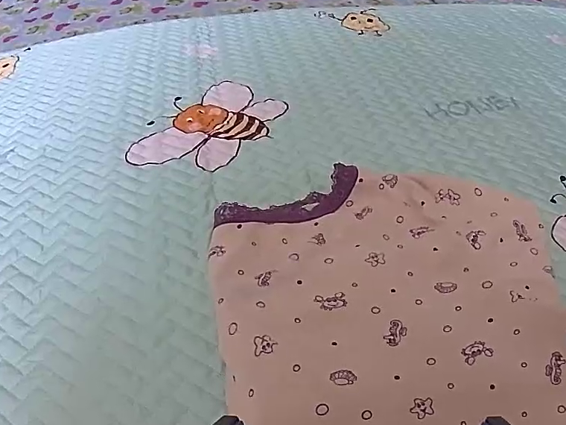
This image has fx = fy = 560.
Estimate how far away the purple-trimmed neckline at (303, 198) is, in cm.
42.4
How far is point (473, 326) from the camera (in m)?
0.33
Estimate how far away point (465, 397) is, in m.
0.29
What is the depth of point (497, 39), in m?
0.78
